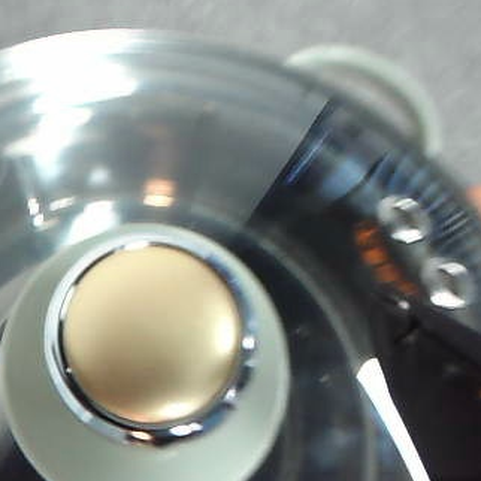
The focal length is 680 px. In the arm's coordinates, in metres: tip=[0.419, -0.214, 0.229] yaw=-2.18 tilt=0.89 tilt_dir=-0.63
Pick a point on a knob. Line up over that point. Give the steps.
Knob: pixel (153, 375)
Spot straight below the gripper: (141, 336)
Gap right in the image ≈ 0.003 m
Gap up in the image ≈ -0.008 m
Image right, in the arm's axes = (cos(yaw), sin(yaw)) = (cos(-2.18), sin(-2.18)) = (-0.572, -0.820)
Image up, in the arm's axes = (-sin(yaw), cos(yaw)) = (0.820, -0.572)
Move = gap right × image right + gap up × image up = 0.003 × (-0.572, -0.820) + (-0.008) × (0.820, -0.572) = (-0.008, 0.002) m
New position = tip + move = (0.419, -0.214) + (-0.008, 0.002) = (0.411, -0.212) m
Length of the move = √((-0.008)² + 0.002²) = 0.008 m
Lined up already (within 0.02 m)? 0.008 < 0.02, so yes
